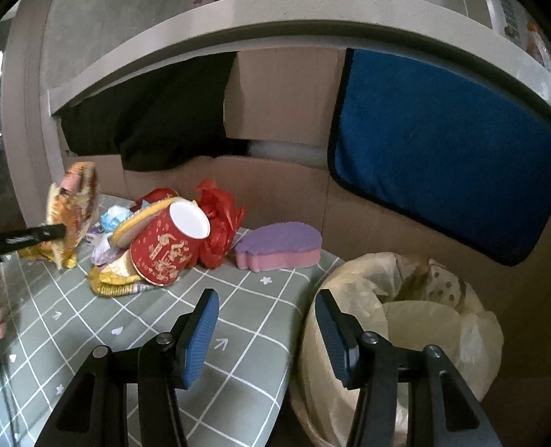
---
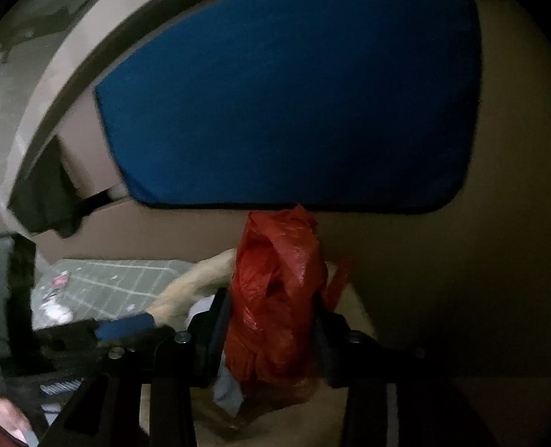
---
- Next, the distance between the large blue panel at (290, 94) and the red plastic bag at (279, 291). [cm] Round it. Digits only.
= 13
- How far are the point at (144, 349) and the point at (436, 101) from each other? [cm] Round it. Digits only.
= 23
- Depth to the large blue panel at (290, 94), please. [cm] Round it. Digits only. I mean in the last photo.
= 15
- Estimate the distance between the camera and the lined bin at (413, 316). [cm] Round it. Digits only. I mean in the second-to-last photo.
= 18
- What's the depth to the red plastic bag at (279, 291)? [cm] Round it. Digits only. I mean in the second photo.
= 10
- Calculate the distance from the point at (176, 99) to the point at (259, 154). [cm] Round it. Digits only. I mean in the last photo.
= 9
